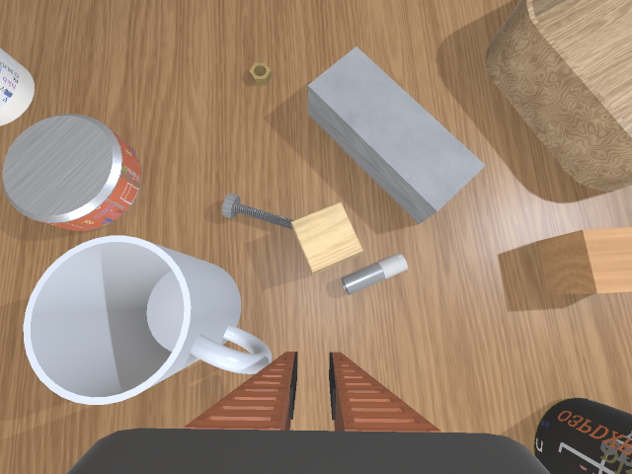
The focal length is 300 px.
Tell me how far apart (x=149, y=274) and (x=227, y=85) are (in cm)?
17.6

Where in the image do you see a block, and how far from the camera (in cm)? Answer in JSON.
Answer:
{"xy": [326, 238], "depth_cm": 20.8}

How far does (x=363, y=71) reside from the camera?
9.20 inches

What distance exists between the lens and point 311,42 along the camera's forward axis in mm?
282

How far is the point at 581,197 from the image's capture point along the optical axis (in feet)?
0.844

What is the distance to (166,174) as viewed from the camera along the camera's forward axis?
25.5cm

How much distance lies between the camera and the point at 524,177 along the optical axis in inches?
10.23

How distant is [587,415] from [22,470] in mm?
383

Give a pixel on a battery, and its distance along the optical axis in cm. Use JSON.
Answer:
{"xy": [374, 274], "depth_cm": 22.7}

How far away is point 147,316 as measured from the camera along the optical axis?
228 millimetres

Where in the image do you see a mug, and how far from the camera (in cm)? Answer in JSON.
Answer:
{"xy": [132, 320], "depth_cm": 21.0}

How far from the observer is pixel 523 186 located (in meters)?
0.258

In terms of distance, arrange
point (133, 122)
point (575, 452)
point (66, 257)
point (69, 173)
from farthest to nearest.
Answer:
point (133, 122)
point (69, 173)
point (575, 452)
point (66, 257)

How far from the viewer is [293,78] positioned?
0.275m

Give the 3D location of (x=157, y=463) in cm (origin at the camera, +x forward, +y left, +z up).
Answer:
(7.0, 3.6, -5.2)

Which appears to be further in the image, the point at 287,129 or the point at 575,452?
the point at 287,129

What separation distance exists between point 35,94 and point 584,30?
50.4cm

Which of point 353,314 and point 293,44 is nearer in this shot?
point 353,314

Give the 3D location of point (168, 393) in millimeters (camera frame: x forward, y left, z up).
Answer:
(222, 108, -114)

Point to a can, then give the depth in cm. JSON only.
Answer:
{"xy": [71, 173], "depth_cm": 21.7}

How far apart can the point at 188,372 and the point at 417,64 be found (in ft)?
1.064

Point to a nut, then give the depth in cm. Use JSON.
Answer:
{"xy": [260, 69], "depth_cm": 27.2}

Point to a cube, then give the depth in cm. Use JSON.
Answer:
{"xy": [588, 262], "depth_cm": 20.4}
